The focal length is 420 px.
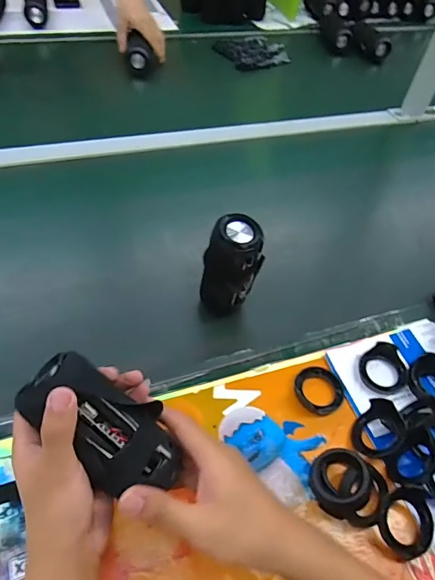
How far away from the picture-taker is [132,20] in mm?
1069

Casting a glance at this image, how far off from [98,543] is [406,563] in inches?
12.02

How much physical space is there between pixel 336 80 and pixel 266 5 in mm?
368

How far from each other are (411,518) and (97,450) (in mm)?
348

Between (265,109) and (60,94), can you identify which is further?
(265,109)

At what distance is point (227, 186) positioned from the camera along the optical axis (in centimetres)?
109.6

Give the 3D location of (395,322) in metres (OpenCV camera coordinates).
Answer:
(0.259, 0.047, 0.616)

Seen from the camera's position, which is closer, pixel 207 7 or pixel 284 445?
pixel 284 445

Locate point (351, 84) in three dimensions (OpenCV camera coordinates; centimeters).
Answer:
(43.1, -66.3, 136.7)

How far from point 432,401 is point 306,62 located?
3.970 ft

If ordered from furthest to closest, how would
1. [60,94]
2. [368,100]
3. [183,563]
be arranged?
[368,100]
[60,94]
[183,563]

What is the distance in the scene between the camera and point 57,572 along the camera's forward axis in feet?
1.022

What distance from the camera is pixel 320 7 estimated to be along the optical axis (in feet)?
4.620

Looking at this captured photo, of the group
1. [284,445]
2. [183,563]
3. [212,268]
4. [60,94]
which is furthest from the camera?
[60,94]

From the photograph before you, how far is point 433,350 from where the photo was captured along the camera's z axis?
0.588 meters

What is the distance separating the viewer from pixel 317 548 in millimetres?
338

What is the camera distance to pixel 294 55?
1.345 metres

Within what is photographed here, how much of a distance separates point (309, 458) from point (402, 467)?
118 millimetres

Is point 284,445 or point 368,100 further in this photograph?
point 368,100

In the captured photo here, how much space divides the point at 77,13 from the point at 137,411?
4.185 ft

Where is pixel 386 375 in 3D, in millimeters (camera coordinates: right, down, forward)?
(222, 112, 557)

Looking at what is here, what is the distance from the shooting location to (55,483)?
317 mm

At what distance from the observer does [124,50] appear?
108.9 cm
